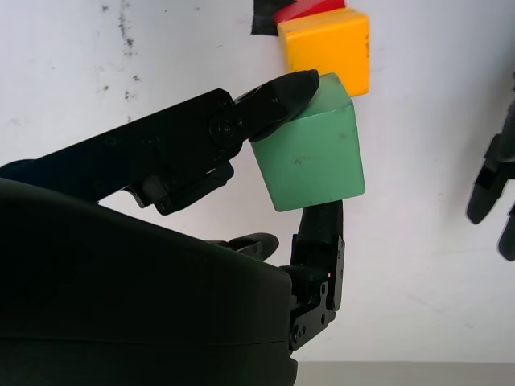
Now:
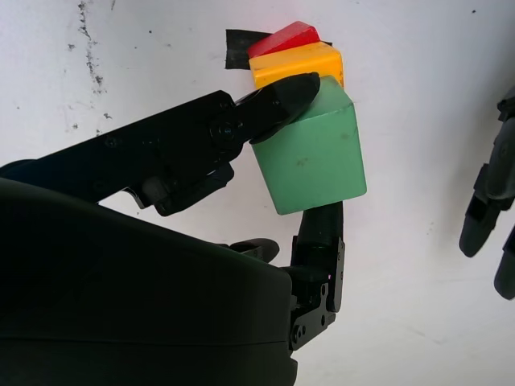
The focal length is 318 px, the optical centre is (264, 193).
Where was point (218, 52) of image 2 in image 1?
[245, 17]
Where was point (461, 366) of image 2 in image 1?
[457, 333]
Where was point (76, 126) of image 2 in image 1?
[106, 88]
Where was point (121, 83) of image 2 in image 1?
[151, 46]
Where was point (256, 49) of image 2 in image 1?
[283, 14]
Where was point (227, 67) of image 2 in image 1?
[253, 32]
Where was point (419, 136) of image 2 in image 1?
[433, 107]
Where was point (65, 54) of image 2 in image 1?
[99, 15]
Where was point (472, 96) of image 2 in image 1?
[488, 67]
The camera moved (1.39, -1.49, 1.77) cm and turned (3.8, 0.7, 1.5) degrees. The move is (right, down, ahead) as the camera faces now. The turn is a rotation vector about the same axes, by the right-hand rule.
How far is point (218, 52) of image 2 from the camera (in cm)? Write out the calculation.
Same point in image 1: (245, 17)
Lens distortion: small
Corrected for the turn = (245, 17) rotated by (-3.8, -0.7, -1.5) degrees = (238, 44)
Shift in x = 238 - 218 = 20 px
Pixels from centre = 238 - 264 = -26 px
Depth = (focal length * move right - pixels from centre * move ahead) / shift = (318 * 1.39 - (-26) * 1.77) / 20 = (442.02 - (-46.02)) / 20 = 488.04 / 20 = 24.4 cm
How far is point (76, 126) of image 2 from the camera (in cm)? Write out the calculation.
Same point in image 1: (106, 88)
Lens distortion: small
Corrected for the turn = (106, 88) rotated by (-3.8, -0.7, -1.5) degrees = (102, 114)
Shift in x = 102 - 76 = 26 px
Pixels from centre = 102 - 264 = -162 px
Depth = (focal length * move right - pixels from centre * move ahead) / shift = (318 * 1.39 - (-162) * 1.77) / 26 = (442.02 - (-286.74)) / 26 = 728.76 / 26 = 28.0 cm
